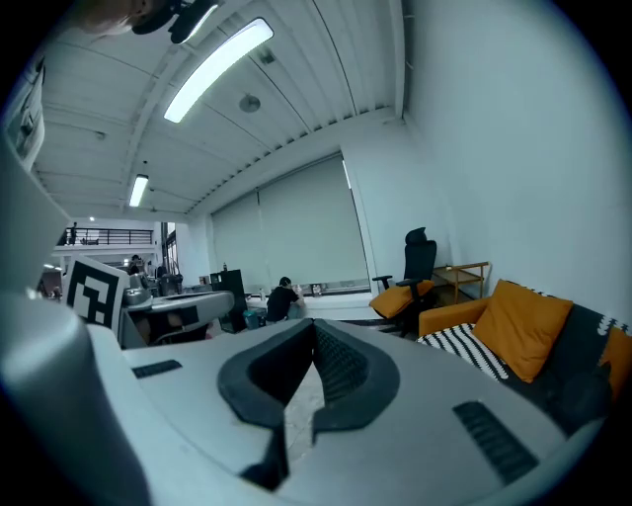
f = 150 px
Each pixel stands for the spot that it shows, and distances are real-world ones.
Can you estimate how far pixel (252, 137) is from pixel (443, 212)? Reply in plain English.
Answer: Around 8.8 feet.
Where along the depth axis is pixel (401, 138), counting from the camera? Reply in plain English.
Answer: Roughly 4.9 feet from the viewpoint.
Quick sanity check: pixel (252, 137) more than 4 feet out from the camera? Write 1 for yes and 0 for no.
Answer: 1
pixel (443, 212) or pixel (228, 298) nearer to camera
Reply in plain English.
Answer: That's pixel (228, 298).
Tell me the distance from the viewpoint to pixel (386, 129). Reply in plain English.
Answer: Depth: 5.1 feet.
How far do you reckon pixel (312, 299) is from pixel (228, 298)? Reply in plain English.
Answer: Close to 7.0 feet.
